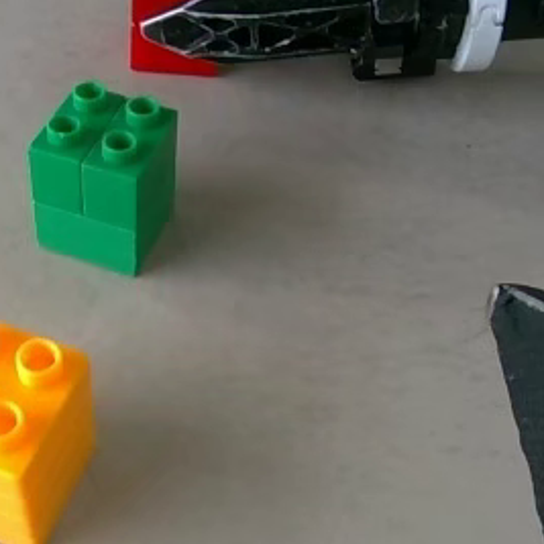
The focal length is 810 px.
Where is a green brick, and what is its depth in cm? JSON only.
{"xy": [58, 153], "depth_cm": 20.5}
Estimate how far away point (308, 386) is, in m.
0.20
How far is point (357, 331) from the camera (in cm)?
21.6
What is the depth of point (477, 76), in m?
0.29
